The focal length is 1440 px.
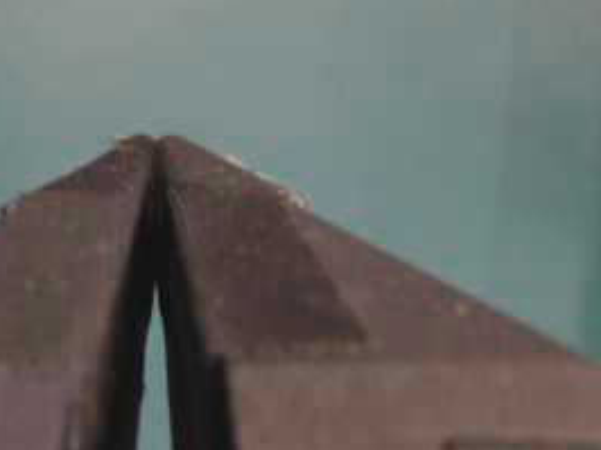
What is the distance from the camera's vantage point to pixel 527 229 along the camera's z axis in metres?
0.271

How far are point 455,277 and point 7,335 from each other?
7.18 inches

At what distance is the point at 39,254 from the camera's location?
0.105 m

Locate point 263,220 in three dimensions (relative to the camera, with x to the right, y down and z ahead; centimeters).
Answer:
(-0.3, 0.0, 11.6)

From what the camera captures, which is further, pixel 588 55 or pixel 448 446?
pixel 588 55

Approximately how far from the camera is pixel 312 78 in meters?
0.276

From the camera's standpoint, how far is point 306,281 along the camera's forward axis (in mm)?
99

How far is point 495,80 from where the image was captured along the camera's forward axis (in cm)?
28.3

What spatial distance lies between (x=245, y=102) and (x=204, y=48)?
14mm

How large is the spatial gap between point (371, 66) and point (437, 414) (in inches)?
8.06

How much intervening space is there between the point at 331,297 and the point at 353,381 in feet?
0.049

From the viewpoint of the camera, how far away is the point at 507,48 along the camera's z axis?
0.938ft

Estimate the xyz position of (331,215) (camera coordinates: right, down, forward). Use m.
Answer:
(0.005, -0.002, 0.265)

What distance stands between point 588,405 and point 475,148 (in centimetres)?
19.8

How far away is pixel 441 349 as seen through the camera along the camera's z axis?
0.085 metres

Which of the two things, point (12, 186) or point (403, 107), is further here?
point (403, 107)

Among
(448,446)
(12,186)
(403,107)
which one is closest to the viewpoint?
(448,446)

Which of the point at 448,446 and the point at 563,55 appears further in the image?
the point at 563,55

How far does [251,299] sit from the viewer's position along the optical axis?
9.4 cm

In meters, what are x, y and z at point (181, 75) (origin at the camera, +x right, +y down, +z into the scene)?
(-0.022, -0.028, 0.271)

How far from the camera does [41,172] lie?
257 millimetres

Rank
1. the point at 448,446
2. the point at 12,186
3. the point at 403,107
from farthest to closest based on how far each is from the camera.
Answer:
the point at 403,107
the point at 12,186
the point at 448,446
